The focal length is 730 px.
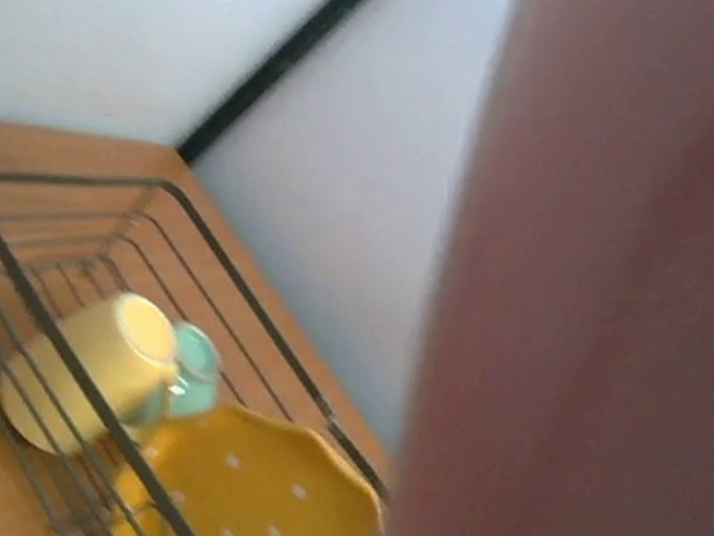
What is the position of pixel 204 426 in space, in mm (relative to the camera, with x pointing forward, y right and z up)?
(449, -96, -100)

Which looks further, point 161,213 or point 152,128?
point 152,128

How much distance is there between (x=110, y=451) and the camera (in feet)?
1.75

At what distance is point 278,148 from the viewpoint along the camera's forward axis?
3.308 feet

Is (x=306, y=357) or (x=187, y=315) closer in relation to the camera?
(x=187, y=315)

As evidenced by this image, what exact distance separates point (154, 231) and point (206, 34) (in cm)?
23.7

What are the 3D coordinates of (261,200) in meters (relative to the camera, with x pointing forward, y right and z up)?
(1.020, -0.136, 0.096)

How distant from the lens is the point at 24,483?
45.5 centimetres

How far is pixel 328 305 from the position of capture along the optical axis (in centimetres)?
99.9

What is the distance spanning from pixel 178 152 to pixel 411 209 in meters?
0.35

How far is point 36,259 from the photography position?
0.60m

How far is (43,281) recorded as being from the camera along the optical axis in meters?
0.59

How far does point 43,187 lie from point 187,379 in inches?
10.93

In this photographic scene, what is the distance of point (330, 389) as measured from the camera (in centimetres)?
92.6

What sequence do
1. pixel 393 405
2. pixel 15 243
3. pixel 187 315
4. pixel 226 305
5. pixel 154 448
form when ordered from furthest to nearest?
1. pixel 393 405
2. pixel 226 305
3. pixel 187 315
4. pixel 15 243
5. pixel 154 448

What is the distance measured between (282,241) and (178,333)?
0.46 m

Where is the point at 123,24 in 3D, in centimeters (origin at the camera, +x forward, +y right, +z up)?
(70.5, -23.6, 24.6)

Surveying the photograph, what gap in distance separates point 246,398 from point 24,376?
30.0 centimetres

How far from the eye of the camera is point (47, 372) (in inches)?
18.14

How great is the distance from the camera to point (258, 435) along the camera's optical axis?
0.44 metres

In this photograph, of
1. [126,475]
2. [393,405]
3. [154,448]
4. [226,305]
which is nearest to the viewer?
[154,448]

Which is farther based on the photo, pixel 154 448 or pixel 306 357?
pixel 306 357

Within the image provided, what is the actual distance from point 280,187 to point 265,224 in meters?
0.06
